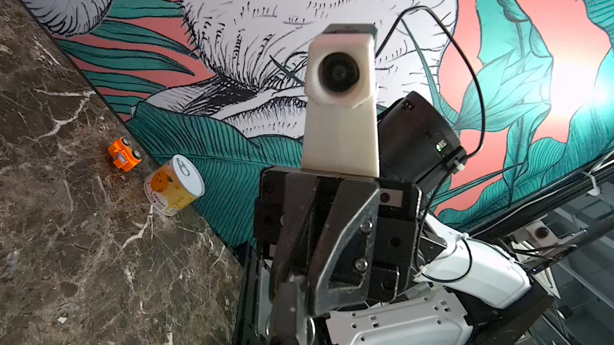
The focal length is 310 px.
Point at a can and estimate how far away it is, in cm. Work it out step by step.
Location: (174, 185)
Endpoints: (151, 202), (196, 169)
Size in pixels = √((196 − 151)² + (202 − 169)²) = 56 px
True size ≈ 8.9 cm
Depth = focal length × true size / size in pixels = 310 × 8.9 / 56 = 49.3 cm
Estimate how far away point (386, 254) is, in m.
0.198
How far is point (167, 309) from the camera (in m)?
0.416
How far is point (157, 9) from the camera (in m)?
0.552
